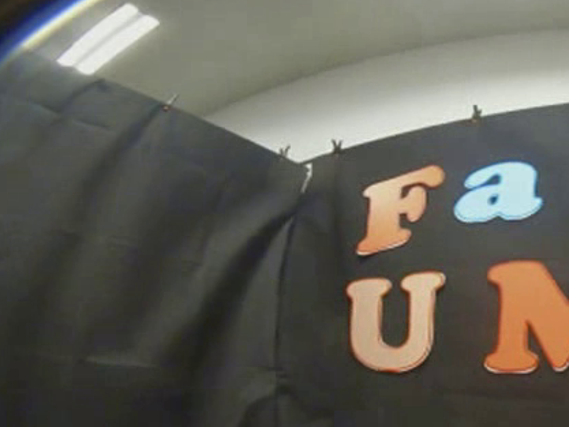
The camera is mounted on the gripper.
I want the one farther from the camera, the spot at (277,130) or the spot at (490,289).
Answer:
spot at (277,130)
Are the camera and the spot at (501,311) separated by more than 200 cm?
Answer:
No
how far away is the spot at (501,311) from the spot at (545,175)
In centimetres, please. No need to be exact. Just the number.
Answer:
40
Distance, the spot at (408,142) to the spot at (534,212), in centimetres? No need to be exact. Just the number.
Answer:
51
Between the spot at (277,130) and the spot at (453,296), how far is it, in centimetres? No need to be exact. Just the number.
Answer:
157
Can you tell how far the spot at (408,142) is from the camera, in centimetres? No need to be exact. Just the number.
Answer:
133
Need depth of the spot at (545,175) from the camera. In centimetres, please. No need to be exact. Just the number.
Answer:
94
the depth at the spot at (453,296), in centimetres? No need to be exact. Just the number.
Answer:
98
